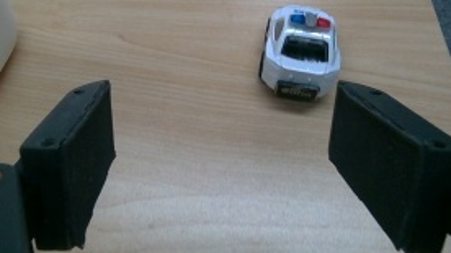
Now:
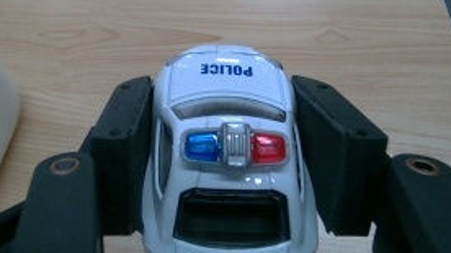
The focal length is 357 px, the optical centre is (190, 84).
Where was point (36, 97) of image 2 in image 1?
[33, 32]
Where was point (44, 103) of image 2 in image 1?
[40, 38]
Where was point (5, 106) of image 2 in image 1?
[3, 29]
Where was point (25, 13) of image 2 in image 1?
out of view
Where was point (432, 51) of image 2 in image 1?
[408, 10]
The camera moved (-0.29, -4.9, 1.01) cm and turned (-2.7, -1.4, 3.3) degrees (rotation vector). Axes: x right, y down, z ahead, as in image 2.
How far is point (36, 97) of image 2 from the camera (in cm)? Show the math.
Match in image 1: (33, 32)
Lens distortion: small
Without the rotation = (33, 32) rotated by (2.7, 1.4, -3.3) degrees = (39, 24)
Parallax in y = 24 − 97 = -73 px
Pixels from centre = 24 − 84 = -60 px
Depth = (focal length × move down − pixels from centre × move ahead) / parallax = (357 × (-4.9) − (-60) × 1.01) / (-73) = (-1749.3 − (-60.6)) / (-73) = -1688.7 / (-73) = 23.1 cm
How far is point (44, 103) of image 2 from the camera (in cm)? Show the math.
Match in image 1: (40, 38)
Lens distortion: small
Without the rotation = (40, 38) rotated by (2.7, 1.4, -3.3) degrees = (46, 30)
Parallax in y = 30 − 103 = -73 px
Pixels from centre = 30 − 84 = -54 px
Depth = (focal length × move down − pixels from centre × move ahead) / parallax = (357 × (-4.9) − (-54) × 1.01) / (-73) = (-1749.3 − (-54.54)) / (-73) = -1694.76 / (-73) = 23.2 cm
